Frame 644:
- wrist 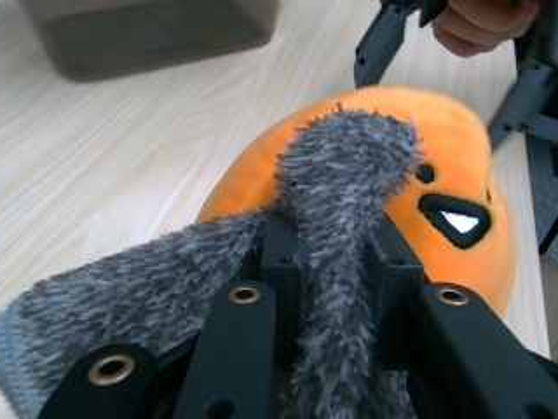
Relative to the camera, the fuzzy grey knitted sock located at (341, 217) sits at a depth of 0.088 m.
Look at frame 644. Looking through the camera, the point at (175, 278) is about 0.091 m away.
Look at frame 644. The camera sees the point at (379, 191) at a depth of 0.095 m.
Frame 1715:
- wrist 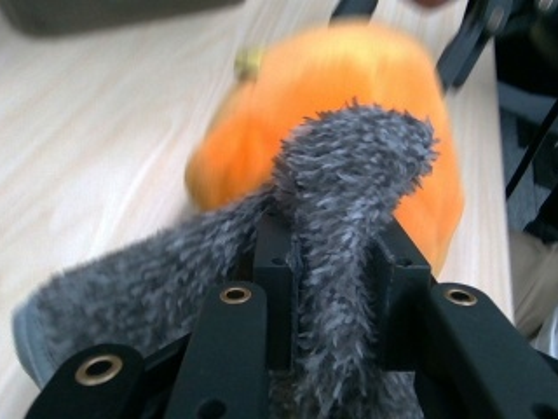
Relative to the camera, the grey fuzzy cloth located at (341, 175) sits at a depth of 0.091 m.
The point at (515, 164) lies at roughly 1.269 m from the camera.
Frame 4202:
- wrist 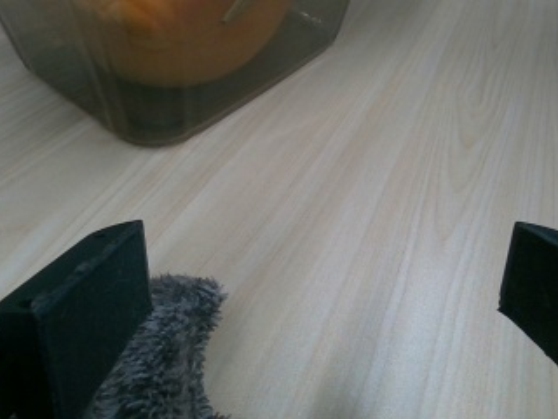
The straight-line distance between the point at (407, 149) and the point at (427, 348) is 0.121 m.
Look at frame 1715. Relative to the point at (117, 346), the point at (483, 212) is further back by 0.185 m.
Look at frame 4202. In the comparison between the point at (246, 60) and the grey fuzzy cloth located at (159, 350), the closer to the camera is the grey fuzzy cloth located at (159, 350).
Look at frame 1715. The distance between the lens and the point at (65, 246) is 0.194 m.
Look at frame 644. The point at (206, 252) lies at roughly 0.094 m from the camera.
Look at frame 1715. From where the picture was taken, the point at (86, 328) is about 0.091 m away.
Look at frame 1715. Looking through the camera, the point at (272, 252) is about 0.083 m away.
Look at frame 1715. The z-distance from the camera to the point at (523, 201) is 1.180 m.
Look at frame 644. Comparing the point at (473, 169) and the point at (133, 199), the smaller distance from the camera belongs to the point at (473, 169).
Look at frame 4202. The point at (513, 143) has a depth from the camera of 0.245 m.
